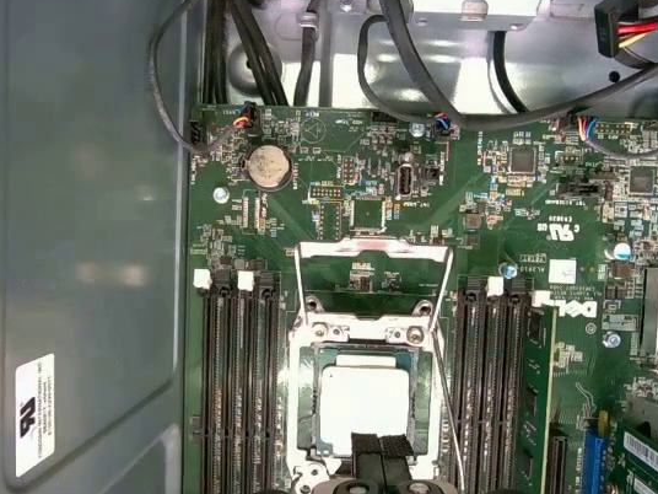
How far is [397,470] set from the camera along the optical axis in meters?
0.124

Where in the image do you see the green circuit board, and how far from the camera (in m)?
(362, 161), 0.237 m

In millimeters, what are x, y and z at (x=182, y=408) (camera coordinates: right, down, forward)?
(-75, 82, 247)

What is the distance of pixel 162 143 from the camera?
0.715 ft

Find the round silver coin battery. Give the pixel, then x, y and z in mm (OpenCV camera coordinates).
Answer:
[269,164], at (-28, -39, 234)

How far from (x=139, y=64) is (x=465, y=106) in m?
0.153

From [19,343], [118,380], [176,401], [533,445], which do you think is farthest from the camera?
[176,401]

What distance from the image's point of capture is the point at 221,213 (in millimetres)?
242

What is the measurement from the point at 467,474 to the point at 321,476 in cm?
7.3

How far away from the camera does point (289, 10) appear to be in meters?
0.255

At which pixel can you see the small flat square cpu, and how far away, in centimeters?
(370, 409), 22.9 centimeters

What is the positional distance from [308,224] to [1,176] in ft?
0.453

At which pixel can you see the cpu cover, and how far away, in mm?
(375, 243), 236 mm

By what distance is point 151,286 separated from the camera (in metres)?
0.210

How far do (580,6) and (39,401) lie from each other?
287mm

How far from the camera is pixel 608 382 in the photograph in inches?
9.07

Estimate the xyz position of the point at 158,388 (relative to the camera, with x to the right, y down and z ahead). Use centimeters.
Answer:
(-7.6, 6.4, 21.9)

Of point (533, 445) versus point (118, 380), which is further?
point (533, 445)

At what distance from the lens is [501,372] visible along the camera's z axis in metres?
0.231

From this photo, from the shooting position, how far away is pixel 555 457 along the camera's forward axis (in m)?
0.225

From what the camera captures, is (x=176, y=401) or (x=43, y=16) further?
(x=176, y=401)
